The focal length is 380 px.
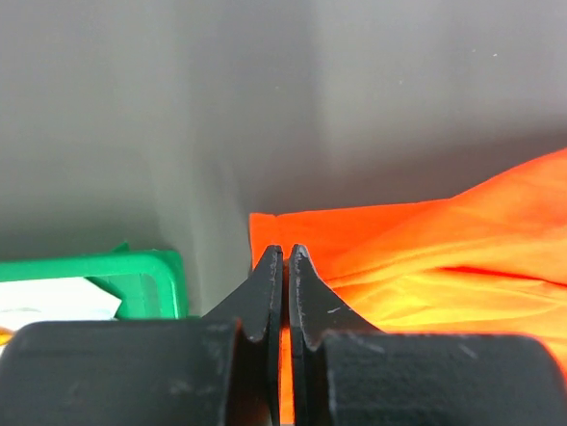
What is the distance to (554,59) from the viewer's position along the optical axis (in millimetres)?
247

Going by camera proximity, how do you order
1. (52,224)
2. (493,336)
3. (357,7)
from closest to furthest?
(493,336) → (357,7) → (52,224)

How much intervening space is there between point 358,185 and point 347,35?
0.102 meters

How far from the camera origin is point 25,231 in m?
0.280

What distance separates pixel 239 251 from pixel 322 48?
0.503 ft

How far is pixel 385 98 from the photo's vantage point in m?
0.256

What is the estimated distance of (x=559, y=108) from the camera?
0.830 ft

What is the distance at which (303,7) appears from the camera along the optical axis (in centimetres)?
24.7

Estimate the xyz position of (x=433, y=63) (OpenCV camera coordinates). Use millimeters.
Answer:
(101, -101, 250)

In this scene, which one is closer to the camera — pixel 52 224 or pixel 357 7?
pixel 357 7

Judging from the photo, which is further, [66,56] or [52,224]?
[52,224]

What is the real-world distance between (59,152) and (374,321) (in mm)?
258

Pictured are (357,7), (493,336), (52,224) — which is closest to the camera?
(493,336)

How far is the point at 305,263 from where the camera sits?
0.122 metres

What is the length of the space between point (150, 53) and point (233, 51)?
0.057 m

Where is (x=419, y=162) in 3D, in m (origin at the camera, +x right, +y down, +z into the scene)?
(0.095, -0.036, 0.263)

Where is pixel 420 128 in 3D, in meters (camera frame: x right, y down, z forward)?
(0.095, -0.058, 0.259)

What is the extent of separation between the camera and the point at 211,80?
10.11 inches

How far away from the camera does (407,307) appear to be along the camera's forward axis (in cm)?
26.9

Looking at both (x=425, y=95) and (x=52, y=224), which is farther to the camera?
(x=52, y=224)

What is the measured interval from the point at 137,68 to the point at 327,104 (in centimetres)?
13.4

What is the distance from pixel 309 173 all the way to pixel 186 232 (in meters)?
0.100

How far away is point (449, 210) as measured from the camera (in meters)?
0.251
